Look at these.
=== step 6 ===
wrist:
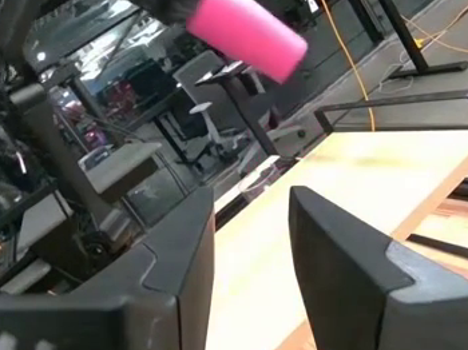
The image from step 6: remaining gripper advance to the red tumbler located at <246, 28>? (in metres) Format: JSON {"answer_m": 0.432}
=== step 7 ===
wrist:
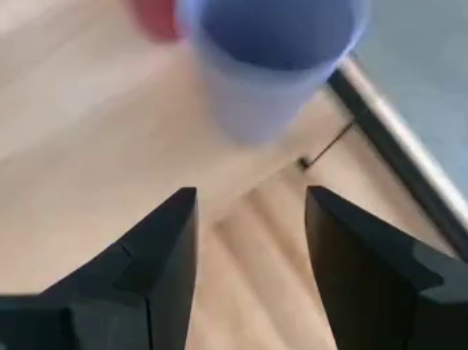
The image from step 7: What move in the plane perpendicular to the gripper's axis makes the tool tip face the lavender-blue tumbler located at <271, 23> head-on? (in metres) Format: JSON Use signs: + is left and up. {"left_m": -0.019, "up_m": 0.028}
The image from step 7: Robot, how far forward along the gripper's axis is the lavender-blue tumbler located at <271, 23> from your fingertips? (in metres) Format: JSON {"answer_m": 0.139}
